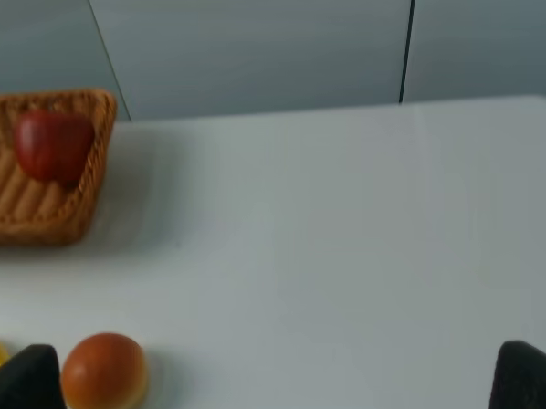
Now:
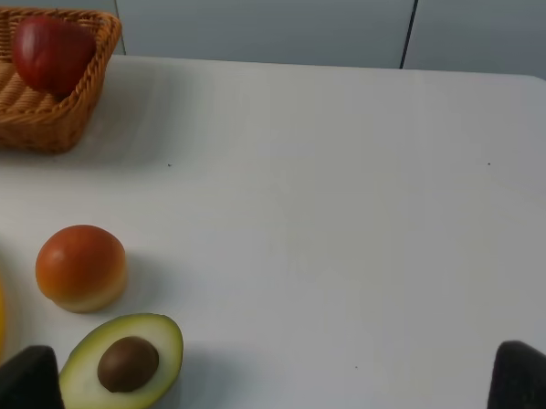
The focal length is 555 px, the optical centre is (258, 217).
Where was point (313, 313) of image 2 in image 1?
[333, 396]
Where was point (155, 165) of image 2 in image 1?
[165, 245]
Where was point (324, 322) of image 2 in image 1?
[345, 405]
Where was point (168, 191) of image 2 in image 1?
[179, 273]
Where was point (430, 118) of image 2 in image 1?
[434, 158]
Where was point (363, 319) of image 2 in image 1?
[384, 398]
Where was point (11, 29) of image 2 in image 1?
[10, 116]
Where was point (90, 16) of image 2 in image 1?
[85, 96]
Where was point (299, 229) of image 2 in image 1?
[312, 302]
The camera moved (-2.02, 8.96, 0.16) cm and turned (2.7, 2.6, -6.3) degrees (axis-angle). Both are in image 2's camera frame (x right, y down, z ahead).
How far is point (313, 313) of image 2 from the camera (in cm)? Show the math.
Match in image 1: (333, 396)
Lens distortion: small
Corrected for the turn = (333, 396) rotated by (-2.7, -2.6, 6.3) degrees = (287, 430)
Shift in y = 430 - 313 = 117 px
Pixels from centre = 430 - 217 = 213 px
Depth = (focal length × move down - pixels from centre × move ahead) / shift = (555 × 8.96 - 213 × 0.16) / 117 = (4972.8 - 34.08) / 117 = 4938.72 / 117 = 42.2 cm
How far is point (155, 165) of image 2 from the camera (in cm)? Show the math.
Match in image 1: (165, 245)
Lens distortion: small
Corrected for the turn = (165, 245) rotated by (-2.7, -2.6, 6.3) degrees = (135, 260)
Shift in y = 260 - 165 = 95 px
Pixels from centre = 260 - 217 = 43 px
Depth = (focal length × move down - pixels from centre × move ahead) / shift = (555 × 8.96 - 43 × 0.16) / 95 = (4972.8 - 6.88) / 95 = 4965.92 / 95 = 52.3 cm
